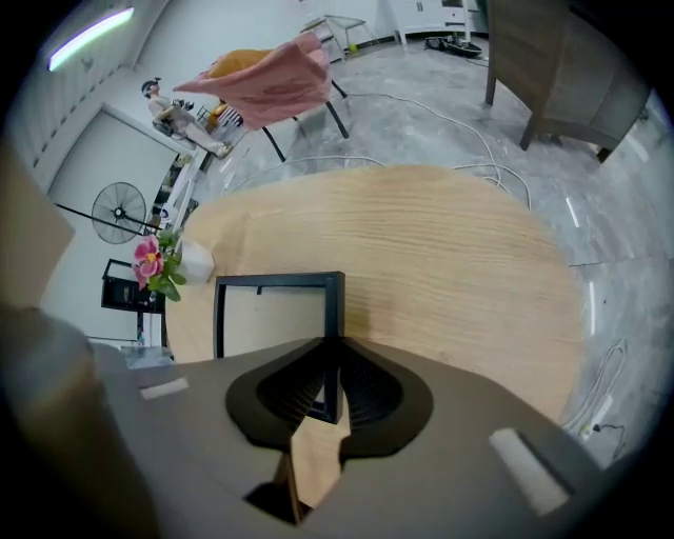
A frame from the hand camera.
1. Pick the farther one: point (469, 168) or point (265, 131).
[A] point (469, 168)
[B] point (265, 131)
[B] point (265, 131)
2. Between point (400, 132) and point (265, 131), how far is it?
[A] 0.88m
[B] 0.31m
[C] 0.52m
[A] 0.88m
3. I'd like to know the distance between point (249, 147) and point (222, 177).
[A] 0.52m
[B] 0.26m
[C] 1.06m
[D] 0.13m
[A] 0.52m
4. Now find how far point (271, 130) is from point (200, 196).
[A] 1.63m
[B] 2.85m
[A] 1.63m
5. From the camera, how far is point (249, 147)?
[A] 1.50m
[B] 0.74m
[A] 1.50m
6. Tell me how far into the scene point (271, 130) sits, measured from the camera.
[A] 1.36m
[B] 2.13m
[A] 1.36m
7. Point (222, 177) is how far from the camera?
[A] 2.45m
[B] 3.64m
[C] 1.10m
[D] 1.64m
[D] 1.64m
